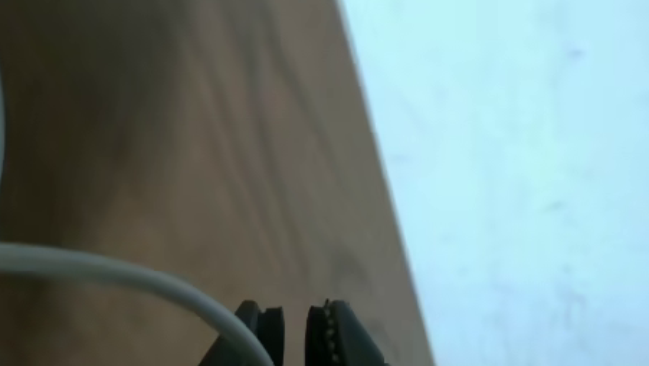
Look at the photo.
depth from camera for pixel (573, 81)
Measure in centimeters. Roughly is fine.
30

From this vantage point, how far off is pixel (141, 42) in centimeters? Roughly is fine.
20

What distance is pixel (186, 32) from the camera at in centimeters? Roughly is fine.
22

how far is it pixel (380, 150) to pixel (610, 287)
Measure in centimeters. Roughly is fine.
21

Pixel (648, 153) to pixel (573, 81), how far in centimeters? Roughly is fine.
7

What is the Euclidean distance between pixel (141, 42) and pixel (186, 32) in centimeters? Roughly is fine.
3

